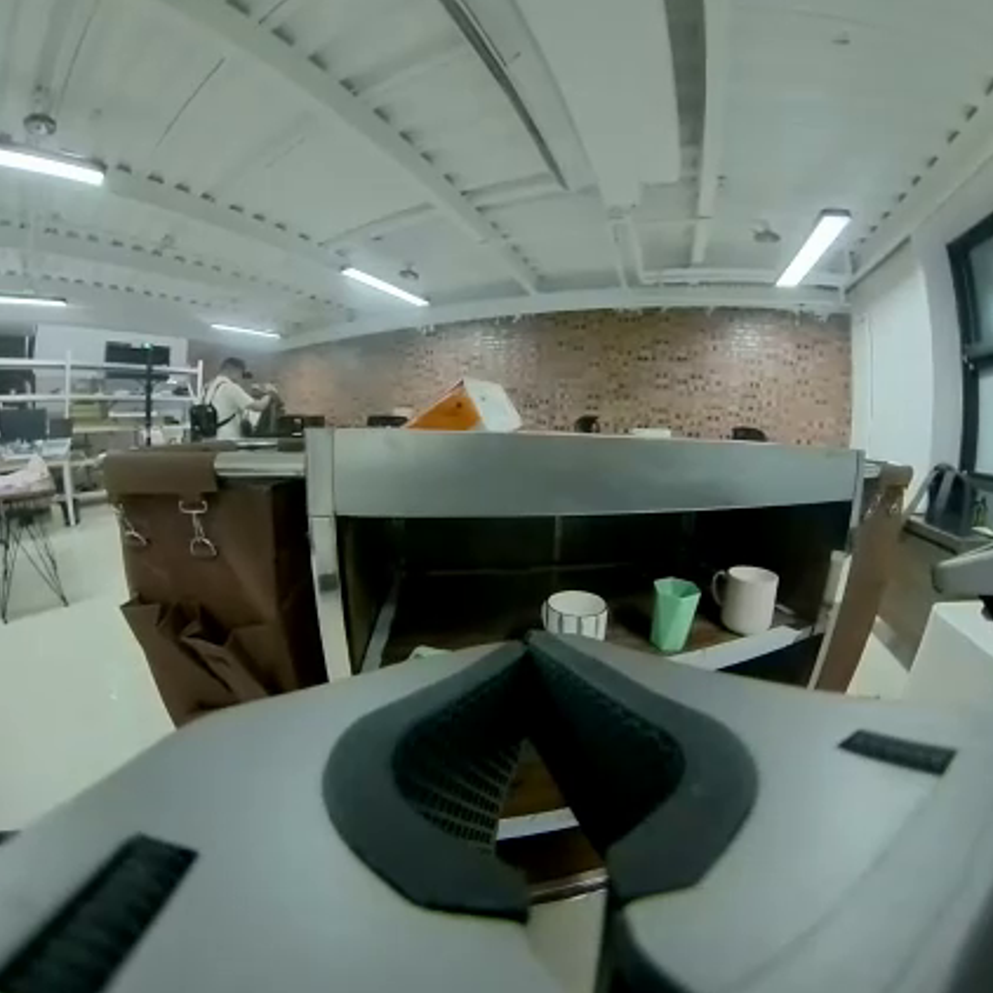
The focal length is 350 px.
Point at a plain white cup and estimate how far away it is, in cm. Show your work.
Location: (572, 612)
Opposite edges: (542, 609), (605, 616)
Apparent size = sqrt((605 - 542)^2 + (616 - 609)^2) = 63 px
Actual size: about 7.9 cm
Distance = focal length * actual size / apparent size = 350 * 7.9 / 63 = 43.9 cm
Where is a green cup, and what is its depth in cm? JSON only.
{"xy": [676, 596], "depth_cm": 45.5}
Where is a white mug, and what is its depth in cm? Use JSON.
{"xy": [749, 591], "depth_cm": 48.7}
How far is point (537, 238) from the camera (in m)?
3.088
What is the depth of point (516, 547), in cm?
79.9
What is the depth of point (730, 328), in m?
3.374
